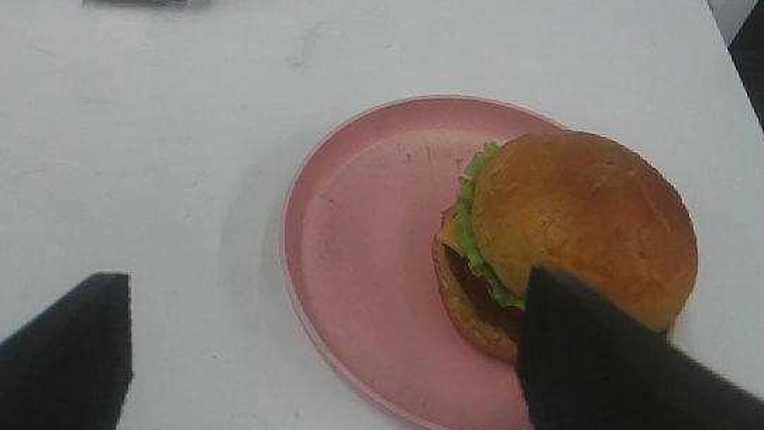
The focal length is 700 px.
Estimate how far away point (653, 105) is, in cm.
49.1
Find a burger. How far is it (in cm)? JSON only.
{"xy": [567, 238], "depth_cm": 30.5}
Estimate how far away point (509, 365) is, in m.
0.361
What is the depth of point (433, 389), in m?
0.352
